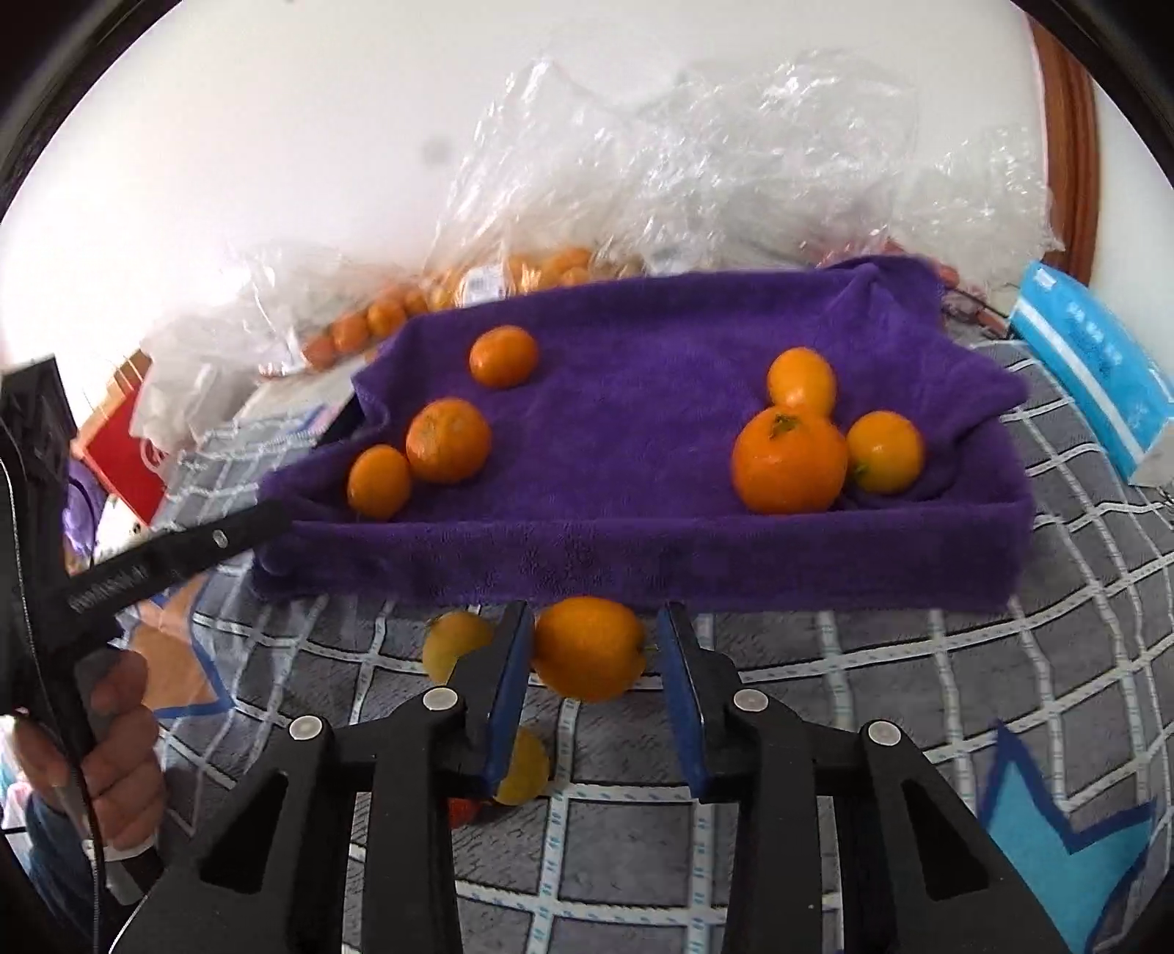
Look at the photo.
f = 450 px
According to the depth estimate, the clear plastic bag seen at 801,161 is 8.3 inches from the camera.
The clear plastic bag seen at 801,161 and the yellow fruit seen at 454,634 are 12.9 inches apart.
